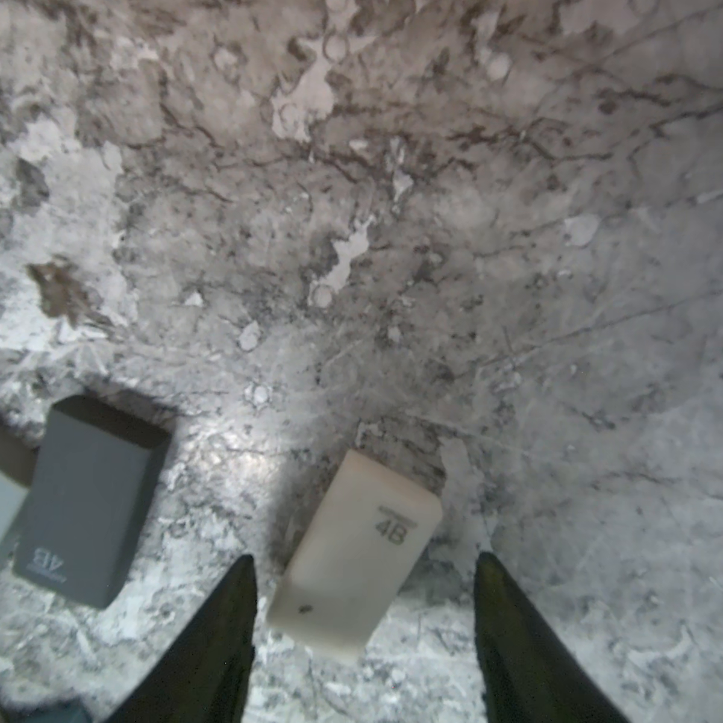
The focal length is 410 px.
[request] Does dragging the dark eraser near (102,450) leftward take it away from the middle of the image?
[reply] yes
[request] If image x increased to the left instead, would the x of the dark eraser near (102,450) minus the x of the white eraser near (379,516) be positive or negative?
[reply] positive
